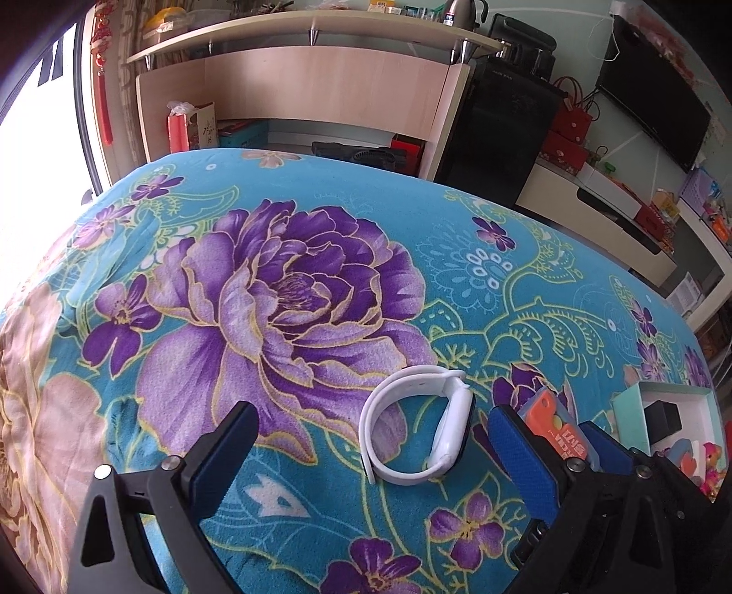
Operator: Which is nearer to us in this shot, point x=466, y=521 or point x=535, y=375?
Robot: Point x=466, y=521.
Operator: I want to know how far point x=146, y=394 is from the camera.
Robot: Around 11.2 cm.
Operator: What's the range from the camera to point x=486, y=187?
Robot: Around 102.5 cm.
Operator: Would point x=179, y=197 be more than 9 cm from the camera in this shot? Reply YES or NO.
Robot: YES.
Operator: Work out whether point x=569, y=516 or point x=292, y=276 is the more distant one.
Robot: Point x=292, y=276.
